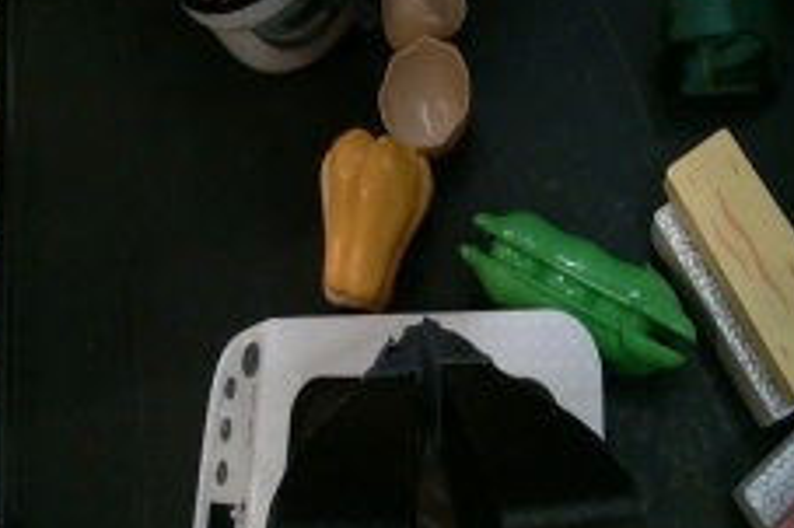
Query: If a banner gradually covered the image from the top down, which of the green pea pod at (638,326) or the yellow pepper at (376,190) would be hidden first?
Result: the yellow pepper
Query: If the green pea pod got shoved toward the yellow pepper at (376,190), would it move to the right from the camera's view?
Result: no
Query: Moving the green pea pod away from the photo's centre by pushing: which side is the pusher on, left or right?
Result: left
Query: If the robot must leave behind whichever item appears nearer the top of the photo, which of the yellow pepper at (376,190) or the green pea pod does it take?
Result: the green pea pod
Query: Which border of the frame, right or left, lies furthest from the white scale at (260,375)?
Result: right
